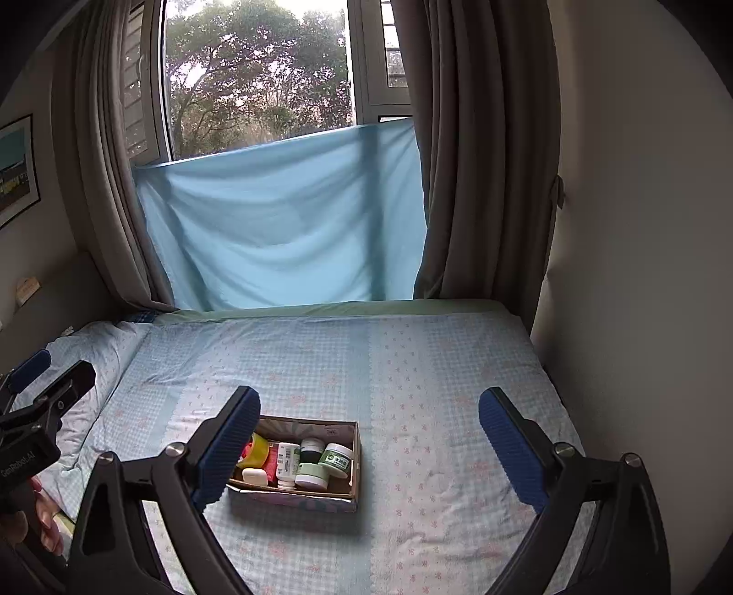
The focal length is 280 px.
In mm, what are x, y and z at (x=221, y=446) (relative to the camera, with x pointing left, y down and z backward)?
(49, 45, -78)

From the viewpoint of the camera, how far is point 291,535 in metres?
0.422

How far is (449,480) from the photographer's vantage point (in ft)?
1.660

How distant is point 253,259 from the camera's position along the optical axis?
113.2 centimetres

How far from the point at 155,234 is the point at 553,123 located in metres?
1.698

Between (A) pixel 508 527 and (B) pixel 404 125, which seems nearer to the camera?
(A) pixel 508 527

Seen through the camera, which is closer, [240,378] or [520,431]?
[520,431]

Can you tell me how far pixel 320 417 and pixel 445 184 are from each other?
2.415 feet

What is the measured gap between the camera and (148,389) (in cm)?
72.7

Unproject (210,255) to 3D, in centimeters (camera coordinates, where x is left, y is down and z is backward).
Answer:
(71.6, -26.5, -112.7)

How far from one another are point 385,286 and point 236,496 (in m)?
0.993

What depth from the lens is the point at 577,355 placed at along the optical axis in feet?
2.312

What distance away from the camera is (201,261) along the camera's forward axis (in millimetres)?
1151

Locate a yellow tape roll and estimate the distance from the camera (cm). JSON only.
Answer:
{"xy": [255, 451], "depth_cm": 51.3}

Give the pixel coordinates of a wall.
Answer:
(642,228)

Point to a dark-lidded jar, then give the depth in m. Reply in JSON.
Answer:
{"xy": [312, 451], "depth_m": 0.543}

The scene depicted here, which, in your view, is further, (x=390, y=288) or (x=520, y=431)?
(x=390, y=288)

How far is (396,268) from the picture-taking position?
118.0 centimetres

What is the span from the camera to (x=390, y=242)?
111.1 centimetres

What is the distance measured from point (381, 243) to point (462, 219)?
1.277 ft

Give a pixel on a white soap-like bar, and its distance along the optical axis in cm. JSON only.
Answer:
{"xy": [255, 477], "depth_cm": 47.5}

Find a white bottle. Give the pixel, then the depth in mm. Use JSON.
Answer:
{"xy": [289, 465], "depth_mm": 509}

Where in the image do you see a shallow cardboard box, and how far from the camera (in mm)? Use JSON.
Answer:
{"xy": [355, 458], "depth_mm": 488}
